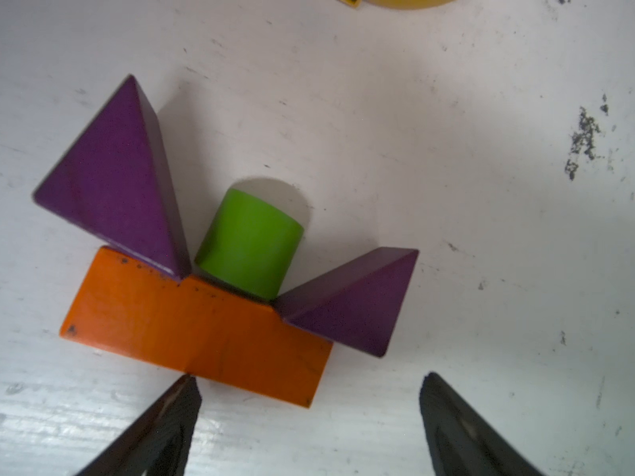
Input: Measure the green peg @ (249, 243) to the orange block @ (196, 329), straight line. I need it in m.
Output: Approx. 0.033 m
Input: Tell me which of the orange block @ (196, 329) and the spot at pixel (384, 58) sits nearer to the lens.
Output: The orange block @ (196, 329)
Input: For this image, is the camera closer to the spot at pixel (624, 87) or not, when compared with the spot at pixel (74, 64)?
Output: No
